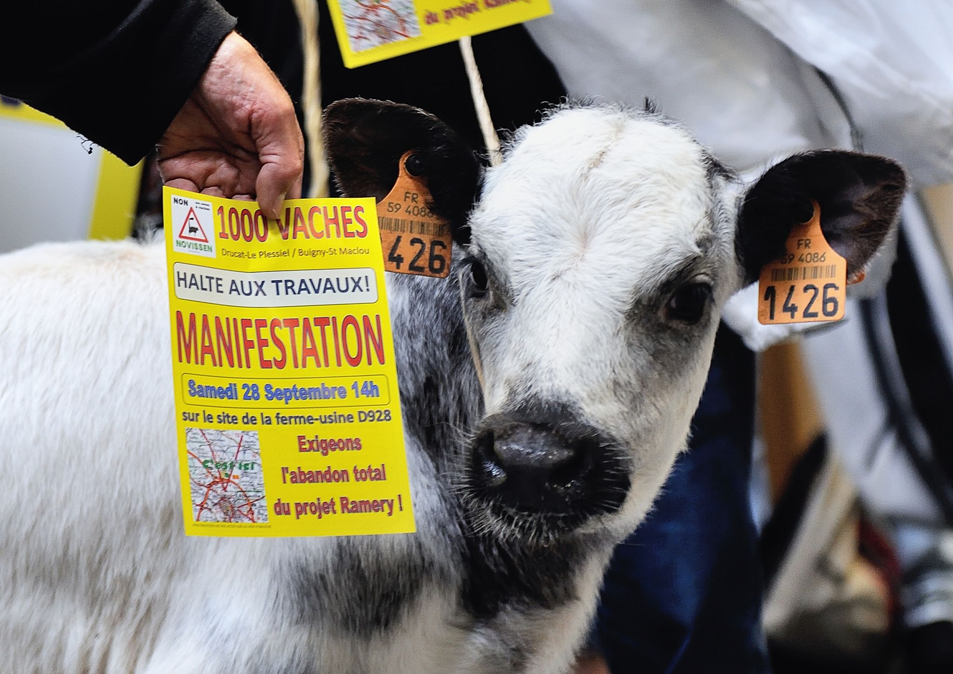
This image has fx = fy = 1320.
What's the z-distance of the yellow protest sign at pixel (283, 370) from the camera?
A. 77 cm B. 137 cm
A.
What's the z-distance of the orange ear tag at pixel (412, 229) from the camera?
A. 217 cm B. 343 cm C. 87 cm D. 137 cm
C.
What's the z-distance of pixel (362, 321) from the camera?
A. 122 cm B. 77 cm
B.
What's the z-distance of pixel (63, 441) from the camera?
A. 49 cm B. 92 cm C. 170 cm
B.
